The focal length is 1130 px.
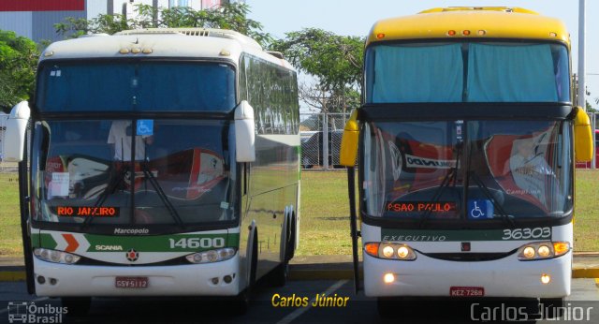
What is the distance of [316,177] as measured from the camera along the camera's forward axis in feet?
150

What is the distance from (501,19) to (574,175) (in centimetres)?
195

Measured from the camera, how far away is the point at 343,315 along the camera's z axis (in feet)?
43.4

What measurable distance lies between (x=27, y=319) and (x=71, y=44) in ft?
10.4

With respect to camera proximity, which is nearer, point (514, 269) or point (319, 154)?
point (514, 269)

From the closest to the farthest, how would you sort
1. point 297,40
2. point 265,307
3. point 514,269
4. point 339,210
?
point 514,269 < point 265,307 < point 339,210 < point 297,40

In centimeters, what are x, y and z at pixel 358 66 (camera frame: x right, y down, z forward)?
(291, -466, 5553)

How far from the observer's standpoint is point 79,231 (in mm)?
12086

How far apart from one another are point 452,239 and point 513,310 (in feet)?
6.96

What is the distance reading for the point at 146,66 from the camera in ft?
40.9

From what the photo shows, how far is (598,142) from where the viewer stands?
196 ft

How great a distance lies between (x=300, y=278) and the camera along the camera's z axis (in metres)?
16.8

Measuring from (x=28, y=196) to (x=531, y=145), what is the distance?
217 inches

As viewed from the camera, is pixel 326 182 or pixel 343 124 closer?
pixel 326 182

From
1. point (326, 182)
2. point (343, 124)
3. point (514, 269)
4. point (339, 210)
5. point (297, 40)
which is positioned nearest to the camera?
point (514, 269)

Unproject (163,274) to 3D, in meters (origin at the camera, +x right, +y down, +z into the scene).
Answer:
(-1.44, 1.19, 11.97)

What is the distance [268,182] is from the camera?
14812 millimetres

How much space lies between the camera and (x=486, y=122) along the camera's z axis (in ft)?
38.8

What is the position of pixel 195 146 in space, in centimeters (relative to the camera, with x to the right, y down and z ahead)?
(-113, -17, 1227)

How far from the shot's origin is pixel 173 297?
12.5m

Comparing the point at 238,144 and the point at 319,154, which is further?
the point at 319,154

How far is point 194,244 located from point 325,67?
4689cm

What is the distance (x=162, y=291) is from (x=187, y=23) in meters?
23.9
